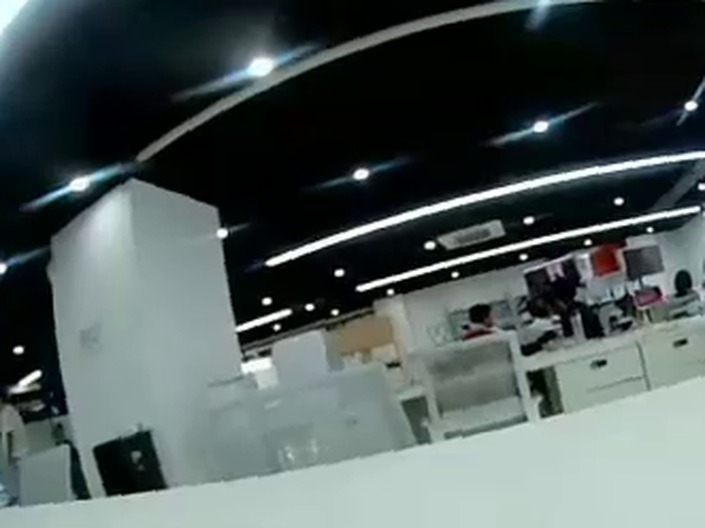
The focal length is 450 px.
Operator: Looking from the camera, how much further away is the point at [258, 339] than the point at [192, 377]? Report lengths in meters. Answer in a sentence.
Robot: The range offset of the point at [258, 339] beyond the point at [192, 377] is 2.34 m.
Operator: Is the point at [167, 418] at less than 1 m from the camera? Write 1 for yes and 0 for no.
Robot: 0
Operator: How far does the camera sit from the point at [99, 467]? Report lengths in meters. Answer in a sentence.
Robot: In this image, the depth of the point at [99, 467] is roughly 2.12 m.
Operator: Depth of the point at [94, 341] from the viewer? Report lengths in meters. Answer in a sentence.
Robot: The range from the camera to the point at [94, 341] is 2.66 m.
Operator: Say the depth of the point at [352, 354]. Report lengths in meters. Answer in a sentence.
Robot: The point at [352, 354] appears at a camera distance of 3.07 m.
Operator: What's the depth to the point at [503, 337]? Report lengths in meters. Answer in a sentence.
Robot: The point at [503, 337] has a depth from the camera of 1.82 m.
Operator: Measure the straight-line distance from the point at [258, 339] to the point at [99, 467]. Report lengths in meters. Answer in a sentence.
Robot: The point at [258, 339] and the point at [99, 467] are 3.09 m apart.
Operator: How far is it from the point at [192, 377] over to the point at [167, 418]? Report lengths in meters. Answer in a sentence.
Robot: The distance of the point at [192, 377] from the point at [167, 418] is about 0.39 m.
